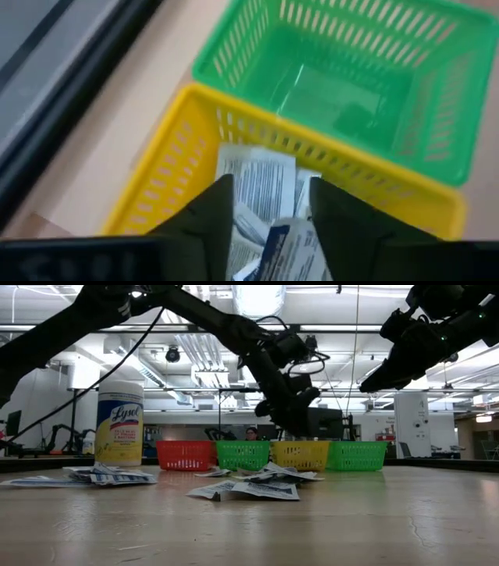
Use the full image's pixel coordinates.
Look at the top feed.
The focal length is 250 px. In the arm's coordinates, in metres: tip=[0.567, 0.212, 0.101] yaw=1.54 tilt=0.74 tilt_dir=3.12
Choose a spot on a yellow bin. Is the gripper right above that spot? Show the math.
Yellow bin: pixel (261, 183)
Spot straight below the gripper: (270, 202)
Error right in the picture: about -0.005 m
Error up in the picture: about 0.011 m
Picture right, in the arm's axes = (cos(yaw), sin(yaw)) = (cos(1.54), sin(1.54)) = (0.031, 1.000)
Picture up, in the arm's axes = (-sin(yaw), cos(yaw)) = (-1.000, 0.031)
Move = error right * picture right + error up * picture up = -0.005 * (0.031, 1.000) + 0.011 * (-1.000, 0.031) = (-0.011, -0.005) m
Target = tip + move = (0.567, 0.212) + (-0.011, -0.005) = (0.556, 0.207) m
Distance to move = sqrt((-0.011)^2 + (-0.005)^2) = 0.012 m
Lined up (within 0.02 m)? 0.012 < 0.02, so yes
